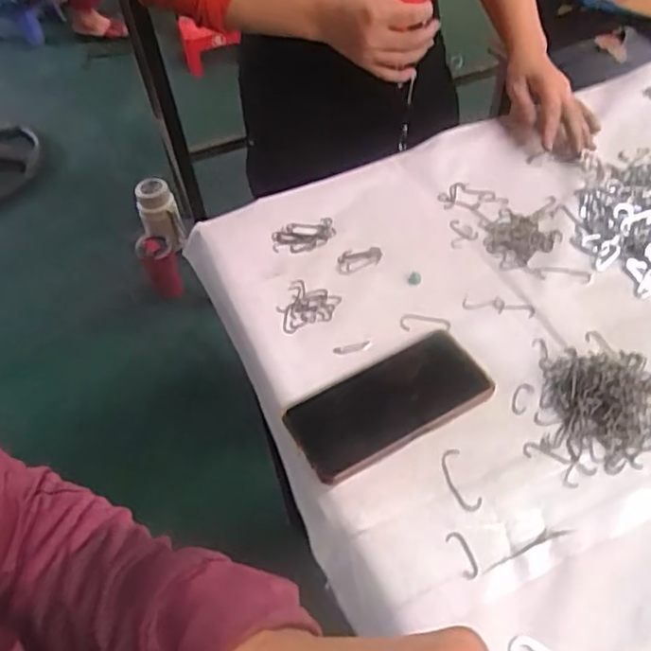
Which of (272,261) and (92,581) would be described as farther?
(272,261)

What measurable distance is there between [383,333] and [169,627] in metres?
0.360

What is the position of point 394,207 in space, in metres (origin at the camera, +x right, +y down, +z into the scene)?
(0.074, -0.128, 0.707)

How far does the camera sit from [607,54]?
101.6cm

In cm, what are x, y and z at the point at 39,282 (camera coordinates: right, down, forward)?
(-78.4, -11.8, 178.7)

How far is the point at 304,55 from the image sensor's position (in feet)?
2.515

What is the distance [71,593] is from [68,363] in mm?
1488

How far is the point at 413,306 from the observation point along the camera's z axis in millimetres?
618

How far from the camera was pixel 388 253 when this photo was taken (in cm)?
66.4

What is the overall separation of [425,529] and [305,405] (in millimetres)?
138

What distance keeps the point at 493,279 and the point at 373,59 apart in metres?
0.275

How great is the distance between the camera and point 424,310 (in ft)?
2.009

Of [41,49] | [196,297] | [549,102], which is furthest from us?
[41,49]

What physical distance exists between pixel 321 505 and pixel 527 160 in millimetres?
463

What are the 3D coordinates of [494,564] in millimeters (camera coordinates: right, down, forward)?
(120, 169, 462)

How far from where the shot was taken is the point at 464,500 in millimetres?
495

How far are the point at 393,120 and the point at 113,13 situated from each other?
7.219ft

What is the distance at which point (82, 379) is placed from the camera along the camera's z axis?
1.679m

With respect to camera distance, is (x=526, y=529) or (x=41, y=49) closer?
(x=526, y=529)

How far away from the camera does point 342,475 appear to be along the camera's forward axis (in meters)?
0.504

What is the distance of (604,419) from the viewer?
1.705 feet

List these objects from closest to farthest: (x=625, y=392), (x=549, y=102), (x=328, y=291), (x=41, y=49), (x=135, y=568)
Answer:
1. (x=135, y=568)
2. (x=625, y=392)
3. (x=328, y=291)
4. (x=549, y=102)
5. (x=41, y=49)
